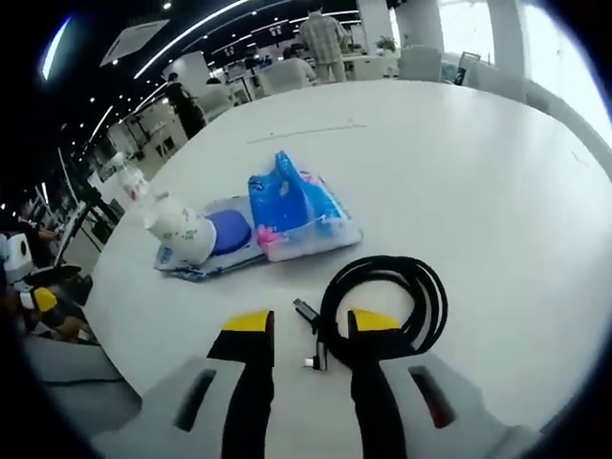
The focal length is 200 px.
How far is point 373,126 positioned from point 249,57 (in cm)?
333.3

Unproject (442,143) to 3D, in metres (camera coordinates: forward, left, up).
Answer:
(0.294, -0.246, 0.153)

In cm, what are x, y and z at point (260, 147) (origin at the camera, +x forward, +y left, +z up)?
(42.8, 11.2, 17.9)

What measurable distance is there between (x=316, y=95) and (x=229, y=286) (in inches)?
29.54

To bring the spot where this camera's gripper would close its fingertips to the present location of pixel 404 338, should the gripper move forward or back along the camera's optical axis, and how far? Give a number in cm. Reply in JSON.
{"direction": "back", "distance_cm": 5.4}

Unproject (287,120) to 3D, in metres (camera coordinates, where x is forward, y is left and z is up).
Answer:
(0.510, 0.062, 0.295)

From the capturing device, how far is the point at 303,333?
15.8 cm

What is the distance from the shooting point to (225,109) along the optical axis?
2.316 m

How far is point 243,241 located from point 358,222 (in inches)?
5.39

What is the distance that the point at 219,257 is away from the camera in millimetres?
229

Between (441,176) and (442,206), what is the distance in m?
0.064

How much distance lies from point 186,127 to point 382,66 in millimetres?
3267

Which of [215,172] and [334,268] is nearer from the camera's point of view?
[334,268]

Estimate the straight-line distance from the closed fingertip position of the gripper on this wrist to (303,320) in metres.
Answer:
0.051

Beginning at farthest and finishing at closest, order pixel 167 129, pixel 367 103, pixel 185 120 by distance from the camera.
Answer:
pixel 167 129 → pixel 185 120 → pixel 367 103

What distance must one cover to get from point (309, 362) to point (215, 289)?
13.5 cm

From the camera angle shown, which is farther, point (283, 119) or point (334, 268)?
point (283, 119)

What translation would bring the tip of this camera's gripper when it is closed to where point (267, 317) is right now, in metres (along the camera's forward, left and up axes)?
(-0.037, 0.032, 0.010)

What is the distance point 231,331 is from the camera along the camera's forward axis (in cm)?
7.7

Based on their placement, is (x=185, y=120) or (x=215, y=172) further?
(x=185, y=120)

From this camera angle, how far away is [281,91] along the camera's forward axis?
6.286 ft

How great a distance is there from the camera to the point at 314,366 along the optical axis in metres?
0.128

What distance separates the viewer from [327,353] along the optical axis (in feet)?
0.466

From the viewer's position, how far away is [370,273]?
179mm

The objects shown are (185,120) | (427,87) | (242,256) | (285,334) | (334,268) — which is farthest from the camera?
(185,120)

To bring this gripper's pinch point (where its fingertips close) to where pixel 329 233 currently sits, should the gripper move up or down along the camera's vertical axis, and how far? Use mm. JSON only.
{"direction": "up", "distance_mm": 49}

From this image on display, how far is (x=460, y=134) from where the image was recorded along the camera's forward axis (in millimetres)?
307
